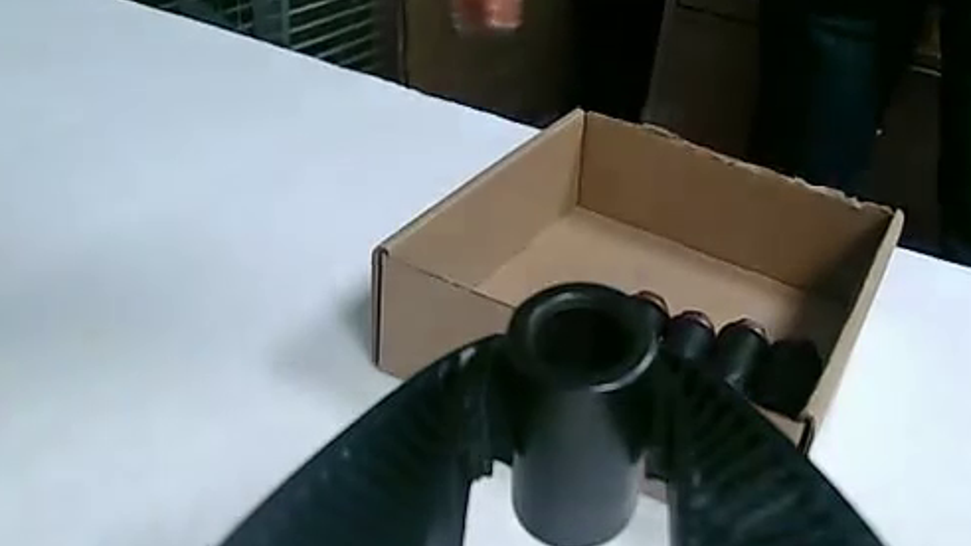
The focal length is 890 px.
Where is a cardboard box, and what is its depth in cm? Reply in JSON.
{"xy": [610, 202], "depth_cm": 42.8}
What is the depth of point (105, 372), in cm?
29.7
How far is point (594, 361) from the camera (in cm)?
13.1
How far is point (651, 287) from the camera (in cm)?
38.6
